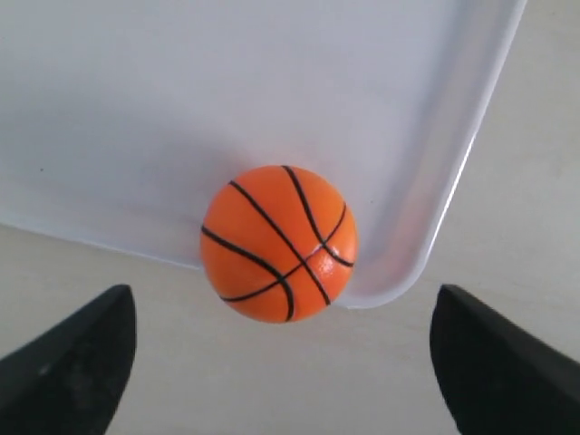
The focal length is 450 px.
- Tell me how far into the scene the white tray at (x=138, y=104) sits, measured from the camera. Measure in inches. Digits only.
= 7.4
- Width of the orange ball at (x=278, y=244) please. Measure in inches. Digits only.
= 2.2
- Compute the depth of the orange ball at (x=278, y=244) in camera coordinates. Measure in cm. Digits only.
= 14.3
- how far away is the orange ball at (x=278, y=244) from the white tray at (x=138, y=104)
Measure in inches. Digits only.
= 3.6
